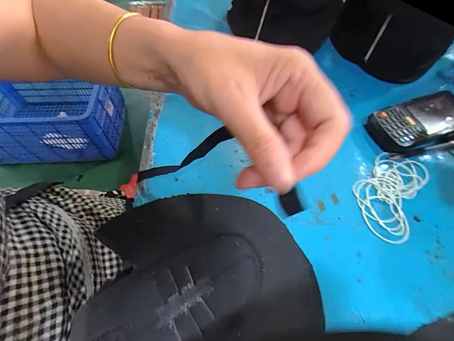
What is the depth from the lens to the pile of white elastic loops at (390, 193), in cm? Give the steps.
Edge pixels: (411, 159), (383, 241)
Physical size across the view ≈ 10.7 cm
Size in pixels = √((411 − 383)² + (241 − 159)²) = 87 px
Focal length ≈ 240 px
Depth = focal length × physical size / size in pixels = 240 × 10.7 / 87 = 29.5 cm
